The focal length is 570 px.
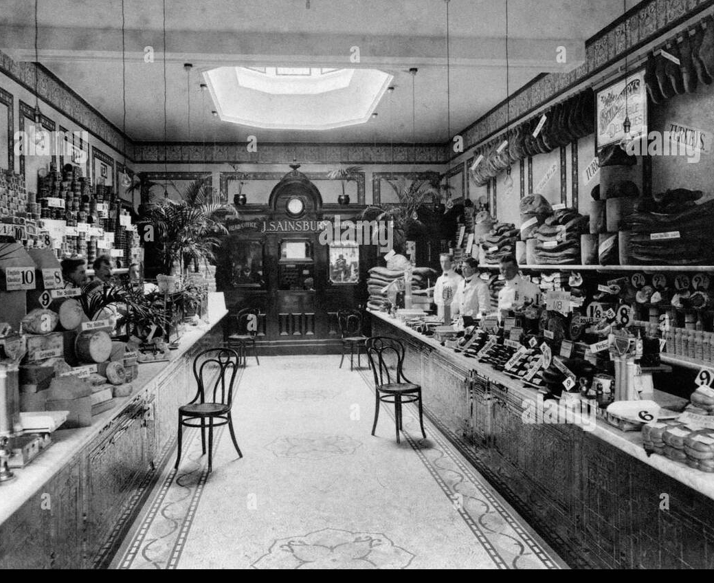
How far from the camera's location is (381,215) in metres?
9.36

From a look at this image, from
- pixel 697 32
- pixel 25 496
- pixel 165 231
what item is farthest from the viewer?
pixel 165 231

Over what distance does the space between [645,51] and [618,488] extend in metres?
3.76

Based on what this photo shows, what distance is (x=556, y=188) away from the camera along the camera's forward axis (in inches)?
256

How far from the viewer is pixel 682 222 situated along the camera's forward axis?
3718mm

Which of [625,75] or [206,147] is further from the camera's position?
[206,147]

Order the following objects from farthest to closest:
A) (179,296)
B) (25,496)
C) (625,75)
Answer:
(179,296) → (625,75) → (25,496)

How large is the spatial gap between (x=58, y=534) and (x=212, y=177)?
868cm

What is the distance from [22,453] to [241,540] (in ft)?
5.03

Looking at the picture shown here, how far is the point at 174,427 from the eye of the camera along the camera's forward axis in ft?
17.2

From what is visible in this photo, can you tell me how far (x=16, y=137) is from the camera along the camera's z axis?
18.4ft

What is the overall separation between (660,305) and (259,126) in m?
6.97

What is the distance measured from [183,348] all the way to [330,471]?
1892mm

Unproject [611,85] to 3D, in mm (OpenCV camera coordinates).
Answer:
(2349, -1904, 5149)

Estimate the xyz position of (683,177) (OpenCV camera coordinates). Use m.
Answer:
(2.54, -0.89, 4.37)

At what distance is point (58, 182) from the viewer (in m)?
5.81

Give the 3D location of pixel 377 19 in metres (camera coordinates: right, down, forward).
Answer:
(0.19, -2.50, 5.09)

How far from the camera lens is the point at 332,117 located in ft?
30.8

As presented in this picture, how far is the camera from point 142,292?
526 centimetres

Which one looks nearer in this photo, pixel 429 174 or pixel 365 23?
pixel 365 23

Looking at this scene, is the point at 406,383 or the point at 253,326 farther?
the point at 253,326

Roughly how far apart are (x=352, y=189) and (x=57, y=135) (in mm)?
5350

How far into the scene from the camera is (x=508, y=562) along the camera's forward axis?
312 cm
